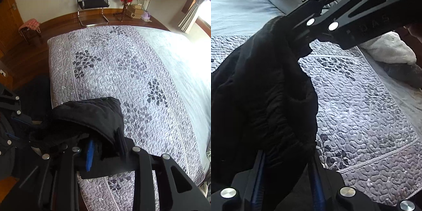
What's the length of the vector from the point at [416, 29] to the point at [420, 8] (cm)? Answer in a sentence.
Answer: It comes to 8.9 centimeters.
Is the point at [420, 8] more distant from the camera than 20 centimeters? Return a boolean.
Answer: false
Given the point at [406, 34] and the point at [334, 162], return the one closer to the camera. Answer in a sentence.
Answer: The point at [334, 162] is nearer.
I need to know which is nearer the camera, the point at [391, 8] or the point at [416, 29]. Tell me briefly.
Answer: The point at [391, 8], I think.
